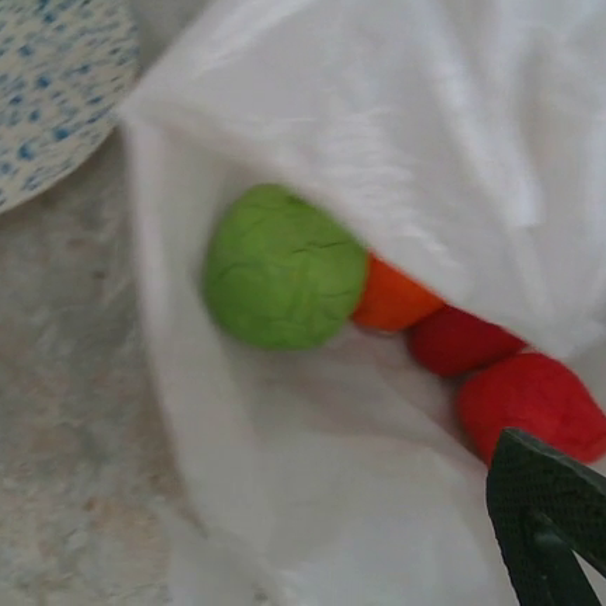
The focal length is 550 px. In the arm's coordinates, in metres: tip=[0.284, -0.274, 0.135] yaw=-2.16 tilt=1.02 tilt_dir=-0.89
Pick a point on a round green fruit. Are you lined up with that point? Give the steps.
Round green fruit: at (282, 267)
Spot straight below the gripper: (85, 508)
Offset right in the picture ≈ 0.053 m
Offset up in the picture ≈ 0.081 m
Picture right, in the arm's axes = (cos(yaw), sin(yaw)) = (cos(-2.16), sin(-2.16)) = (-0.556, -0.831)
Picture up, in the arm's axes = (-sin(yaw), cos(yaw)) = (0.831, -0.556)
Move = offset right × picture right + offset up × picture up = 0.053 × (-0.556, -0.831) + 0.081 × (0.831, -0.556) = (0.038, -0.089) m
Goal = tip + move = (0.284, -0.274) + (0.038, -0.089) = (0.322, -0.363) m
Length of the move = √(0.038² + (-0.089)²) = 0.097 m
Lined up (within 0.02 m)? 0.097 ≥ 0.02, so no
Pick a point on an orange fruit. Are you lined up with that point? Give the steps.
Orange fruit: at (394, 298)
Spot straight below the gripper: (85, 508)
Offset right in the picture ≈ 0.122 m
Offset up in the picture ≈ 0.089 m
Picture right, in the arm's axes = (cos(yaw), sin(yaw)) = (cos(-2.16), sin(-2.16)) = (-0.556, -0.831)
Picture up, in the arm's axes = (-sin(yaw), cos(yaw)) = (0.831, -0.556)
Move = offset right × picture right + offset up × picture up = 0.122 × (-0.556, -0.831) + 0.089 × (0.831, -0.556) = (0.006, -0.151) m
Goal = tip + move = (0.284, -0.274) + (0.006, -0.151) = (0.290, -0.425) m
Length of the move = √(0.006² + (-0.151)²) = 0.151 m
Lined up (within 0.02 m)? 0.151 ≥ 0.02, so no
